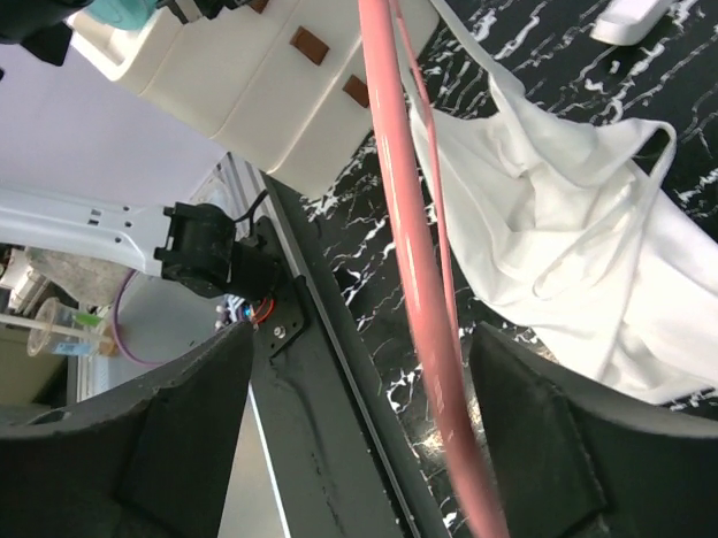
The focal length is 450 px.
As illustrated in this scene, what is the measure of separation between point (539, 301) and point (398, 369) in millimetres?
146

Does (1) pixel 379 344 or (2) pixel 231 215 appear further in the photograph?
(2) pixel 231 215

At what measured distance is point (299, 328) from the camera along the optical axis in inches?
19.68

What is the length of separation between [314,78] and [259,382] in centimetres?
34.4

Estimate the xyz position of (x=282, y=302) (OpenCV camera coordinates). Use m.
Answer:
(-0.090, 0.040, 0.532)

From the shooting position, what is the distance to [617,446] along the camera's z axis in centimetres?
6.1

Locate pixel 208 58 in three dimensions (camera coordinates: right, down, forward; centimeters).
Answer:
(-13.9, -19.6, 41.8)

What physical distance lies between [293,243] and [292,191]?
82 mm

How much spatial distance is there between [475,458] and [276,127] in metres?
0.436

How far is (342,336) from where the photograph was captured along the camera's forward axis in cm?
47.2

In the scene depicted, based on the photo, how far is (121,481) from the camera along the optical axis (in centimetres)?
7.0

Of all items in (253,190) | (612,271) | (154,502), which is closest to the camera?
(154,502)

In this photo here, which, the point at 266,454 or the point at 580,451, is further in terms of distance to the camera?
the point at 266,454

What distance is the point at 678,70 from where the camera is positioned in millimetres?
335

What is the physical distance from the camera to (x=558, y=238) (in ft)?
1.089

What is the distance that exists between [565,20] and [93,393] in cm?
90.1

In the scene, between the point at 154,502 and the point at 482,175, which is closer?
the point at 154,502

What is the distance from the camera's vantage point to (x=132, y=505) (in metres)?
0.073

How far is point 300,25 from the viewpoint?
0.443 m

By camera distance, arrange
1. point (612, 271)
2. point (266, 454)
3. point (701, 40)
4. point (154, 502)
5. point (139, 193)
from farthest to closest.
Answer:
1. point (139, 193)
2. point (266, 454)
3. point (701, 40)
4. point (612, 271)
5. point (154, 502)

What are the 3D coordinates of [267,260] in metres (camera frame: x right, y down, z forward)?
(-0.109, -0.010, 0.540)

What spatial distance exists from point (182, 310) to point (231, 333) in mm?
620

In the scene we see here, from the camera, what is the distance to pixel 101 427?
2.61 inches
